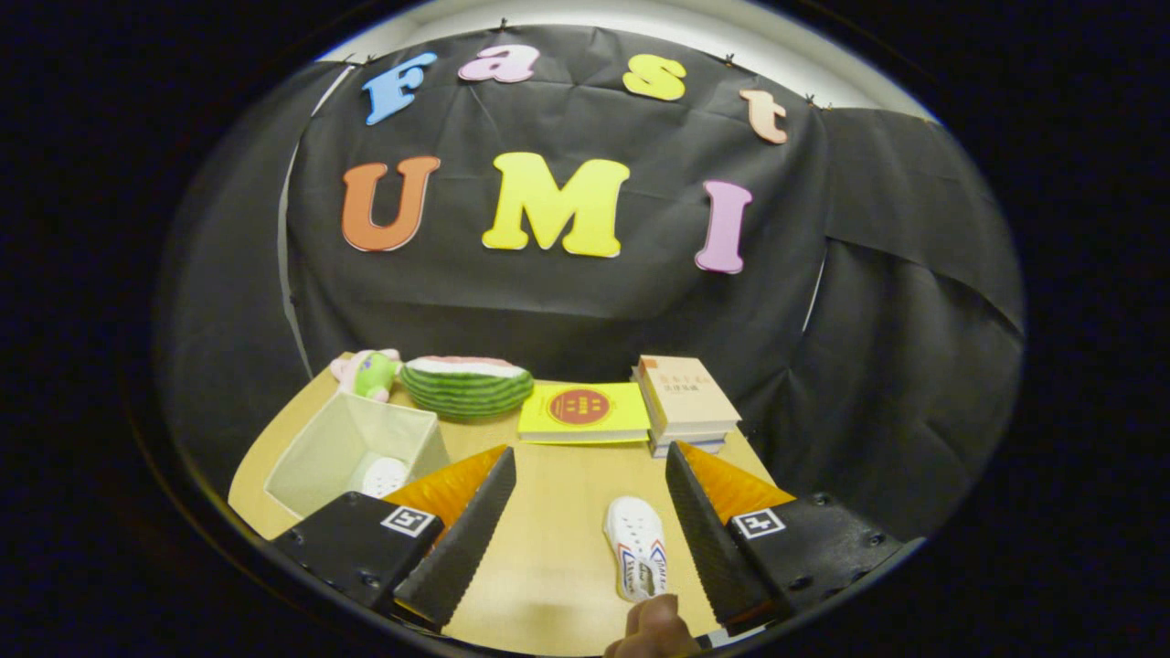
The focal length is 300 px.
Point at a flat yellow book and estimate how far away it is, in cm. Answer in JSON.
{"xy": [583, 411], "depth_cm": 60.0}
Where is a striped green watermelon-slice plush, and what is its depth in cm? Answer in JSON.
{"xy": [466, 384], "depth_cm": 52.6}
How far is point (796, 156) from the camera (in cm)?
65.9
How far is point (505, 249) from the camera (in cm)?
70.7
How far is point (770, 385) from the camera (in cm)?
103.5
